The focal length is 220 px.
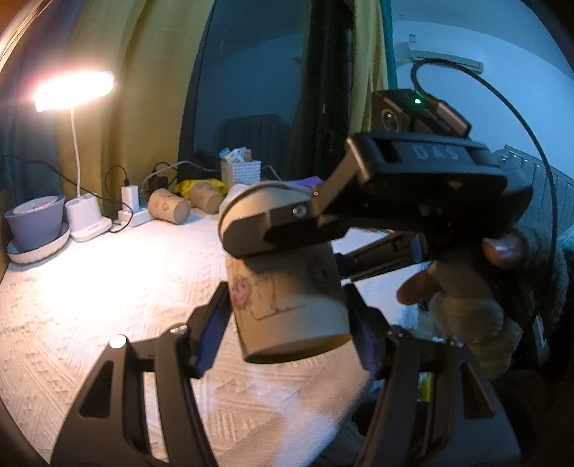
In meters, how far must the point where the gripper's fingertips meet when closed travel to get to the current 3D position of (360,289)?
0.179

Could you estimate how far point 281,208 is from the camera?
0.281ft

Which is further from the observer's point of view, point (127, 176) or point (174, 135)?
point (174, 135)

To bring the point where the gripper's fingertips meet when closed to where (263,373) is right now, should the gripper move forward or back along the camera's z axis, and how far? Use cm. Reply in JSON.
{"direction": "forward", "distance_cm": 2.1}

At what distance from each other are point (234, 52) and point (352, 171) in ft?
2.847

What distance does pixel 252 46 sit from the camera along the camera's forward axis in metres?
0.661

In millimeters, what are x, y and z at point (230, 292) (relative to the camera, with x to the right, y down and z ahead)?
(-28, 30, 107)

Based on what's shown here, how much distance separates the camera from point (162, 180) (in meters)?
0.476

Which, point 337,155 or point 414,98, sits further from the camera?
point 337,155

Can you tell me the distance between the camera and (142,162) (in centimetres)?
44.8

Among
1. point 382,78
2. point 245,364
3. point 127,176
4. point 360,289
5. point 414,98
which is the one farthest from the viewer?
point 382,78

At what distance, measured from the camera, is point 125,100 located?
0.340 m

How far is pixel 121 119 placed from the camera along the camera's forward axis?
0.357m

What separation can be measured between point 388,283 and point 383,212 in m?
0.258

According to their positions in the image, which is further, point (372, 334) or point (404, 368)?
point (372, 334)

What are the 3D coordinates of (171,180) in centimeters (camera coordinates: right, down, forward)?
(-32.4, -14.8, 55.5)

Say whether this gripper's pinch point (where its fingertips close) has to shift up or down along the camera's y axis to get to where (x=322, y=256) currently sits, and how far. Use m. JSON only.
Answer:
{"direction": "up", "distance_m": 0.023}

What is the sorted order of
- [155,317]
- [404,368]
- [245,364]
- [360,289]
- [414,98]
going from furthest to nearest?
[360,289] > [155,317] > [245,364] > [414,98] > [404,368]

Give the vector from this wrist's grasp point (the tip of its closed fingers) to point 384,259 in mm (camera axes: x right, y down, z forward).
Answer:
(68, -16, 8)

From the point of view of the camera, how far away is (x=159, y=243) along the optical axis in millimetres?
346

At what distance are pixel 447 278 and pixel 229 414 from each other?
0.161m

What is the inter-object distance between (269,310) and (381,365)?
0.051 meters

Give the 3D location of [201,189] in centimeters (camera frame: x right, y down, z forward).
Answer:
(-20.9, -10.6, 51.2)

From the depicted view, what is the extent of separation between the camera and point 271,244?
91 millimetres

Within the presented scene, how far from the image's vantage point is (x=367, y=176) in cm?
5.5

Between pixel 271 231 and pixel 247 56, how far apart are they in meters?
0.917

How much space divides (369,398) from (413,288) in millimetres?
102
